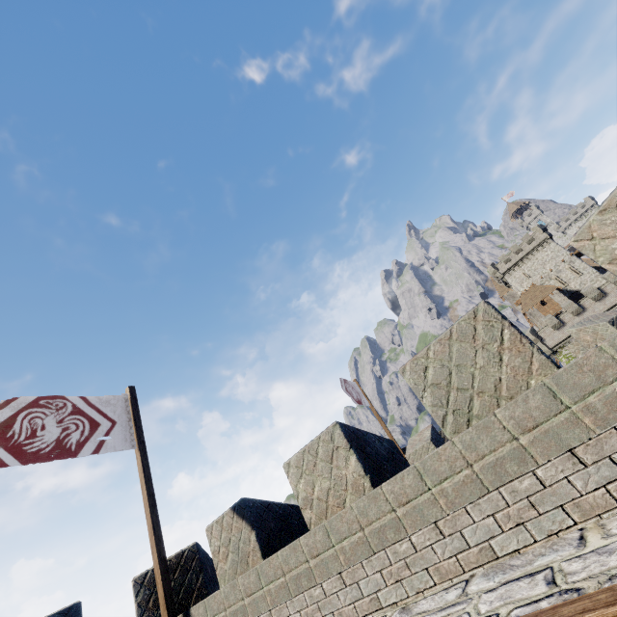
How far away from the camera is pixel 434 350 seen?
377 cm

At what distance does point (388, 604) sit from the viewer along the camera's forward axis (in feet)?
11.2

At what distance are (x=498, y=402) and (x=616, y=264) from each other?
5.93 feet

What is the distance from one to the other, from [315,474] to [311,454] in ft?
0.91

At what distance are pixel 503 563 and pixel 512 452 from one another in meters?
0.97

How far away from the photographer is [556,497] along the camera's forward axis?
2676mm

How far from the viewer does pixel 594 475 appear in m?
2.55

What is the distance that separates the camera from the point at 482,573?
286 centimetres

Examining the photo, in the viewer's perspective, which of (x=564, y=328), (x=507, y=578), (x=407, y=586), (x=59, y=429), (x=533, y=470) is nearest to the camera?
(x=507, y=578)

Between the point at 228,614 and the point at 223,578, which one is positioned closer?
the point at 228,614

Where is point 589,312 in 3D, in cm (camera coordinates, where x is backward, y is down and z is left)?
(-4259, 60, -3880)

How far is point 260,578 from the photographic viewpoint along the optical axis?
4555mm

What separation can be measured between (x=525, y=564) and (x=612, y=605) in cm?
119

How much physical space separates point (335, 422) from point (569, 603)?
2951mm

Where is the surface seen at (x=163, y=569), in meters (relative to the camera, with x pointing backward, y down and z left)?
(-5.75, 4.86, 2.70)

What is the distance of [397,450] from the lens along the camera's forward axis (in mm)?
4980

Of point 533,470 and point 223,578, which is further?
point 223,578

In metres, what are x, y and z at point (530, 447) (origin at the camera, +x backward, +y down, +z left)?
(-2.83, 1.28, -2.04)

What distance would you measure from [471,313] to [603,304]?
53978 mm

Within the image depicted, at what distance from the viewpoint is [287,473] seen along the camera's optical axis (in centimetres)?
488

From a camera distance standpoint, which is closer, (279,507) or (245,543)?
(245,543)

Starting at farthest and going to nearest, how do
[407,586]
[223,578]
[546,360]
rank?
[223,578] → [407,586] → [546,360]

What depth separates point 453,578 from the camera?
306cm
